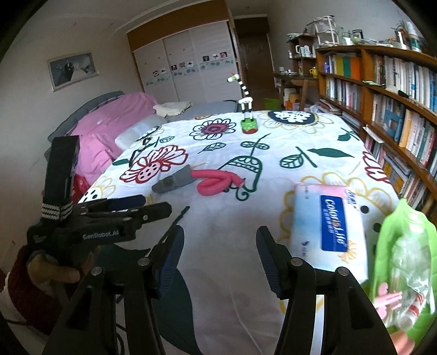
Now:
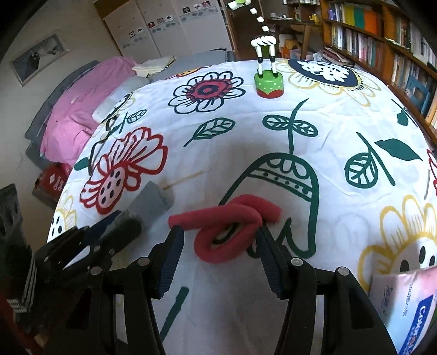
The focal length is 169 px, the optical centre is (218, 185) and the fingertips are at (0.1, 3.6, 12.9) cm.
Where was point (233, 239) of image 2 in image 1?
[217, 185]
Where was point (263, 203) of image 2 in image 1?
[232, 173]
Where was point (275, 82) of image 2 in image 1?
[251, 124]
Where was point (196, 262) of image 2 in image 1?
[196, 195]
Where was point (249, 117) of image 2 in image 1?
[234, 142]
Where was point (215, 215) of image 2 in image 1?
[209, 172]
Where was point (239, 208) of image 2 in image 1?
[221, 172]
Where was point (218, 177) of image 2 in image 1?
[212, 165]
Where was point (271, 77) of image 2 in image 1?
[249, 121]
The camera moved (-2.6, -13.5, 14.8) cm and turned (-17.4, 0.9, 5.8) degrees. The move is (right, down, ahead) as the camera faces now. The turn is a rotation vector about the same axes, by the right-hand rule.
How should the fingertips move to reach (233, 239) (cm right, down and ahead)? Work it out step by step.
Same point in image 1: (217, 185)
Lens distortion: small
Without the rotation = (217, 185) rotated by (17.4, -0.9, -5.8) degrees = (212, 132)
Parallax in y = 132 − 239 = -107 px
Pixels from centre = 132 − 185 = -53 px
Depth = (focal length × move down − pixels from centre × move ahead) ÷ parallax = (169 × (-13.5) − (-53) × 14.8) ÷ (-107) = (-2281.5 − (-784.4)) ÷ (-107) = -1497.1 ÷ (-107) = 14.0 cm
Right of the camera ≈ 1.3 cm
Down from the camera ≈ 4.7 cm
Offset = (right, down, depth) − fingertips = (1.3, 4.7, 14.0) − (0.1, 3.6, 12.9) = (1.2, 1.1, 1.1) cm
Would the fingertips close on that exact spot? maybe
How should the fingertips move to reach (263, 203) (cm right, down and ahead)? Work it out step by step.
Same point in image 1: (232, 173)
Lens distortion: small
Without the rotation = (232, 173) rotated by (17.4, -0.9, -5.8) degrees = (226, 117)
Parallax in y = 117 − 203 = -86 px
Pixels from centre = 117 − 185 = -68 px
Depth = (focal length × move down − pixels from centre × move ahead) ÷ parallax = (169 × (-13.5) − (-68) × 14.8) ÷ (-86) = (-2281.5 − (-1006.4)) ÷ (-86) = -1275.1 ÷ (-86) = 14.8 cm
Right of the camera = (x − centre x) × depth ÷ focal length = (263 − 218) × 14.8 ÷ 169 = 3.9 cm
Down from the camera = (y − centre y) × depth ÷ focal length = (203 − 185) × 14.8 ÷ 169 = 1.6 cm
Offset = (right, down, depth) − fingertips = (3.9, 1.6, 14.8) − (0.1, 3.6, 12.9) = (3.8, -2.0, 1.9) cm
Would the fingertips close on that exact spot? no
